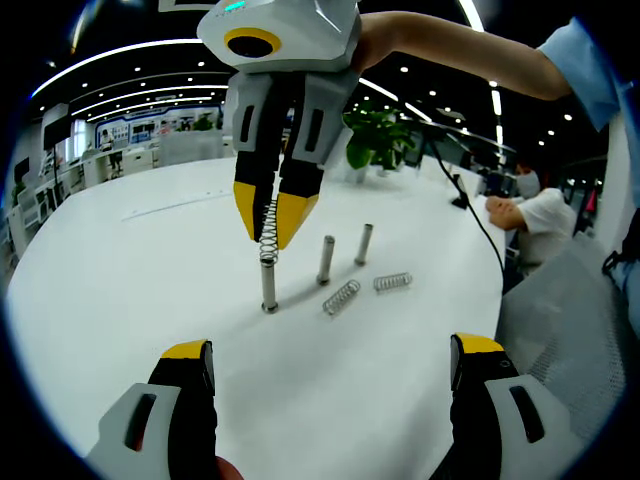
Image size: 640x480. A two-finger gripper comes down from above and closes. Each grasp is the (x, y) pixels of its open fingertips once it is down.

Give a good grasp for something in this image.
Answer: [[382, 270], [404, 296]]

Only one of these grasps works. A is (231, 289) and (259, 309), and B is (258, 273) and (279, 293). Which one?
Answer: B

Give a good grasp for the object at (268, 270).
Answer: [[258, 273], [284, 291]]

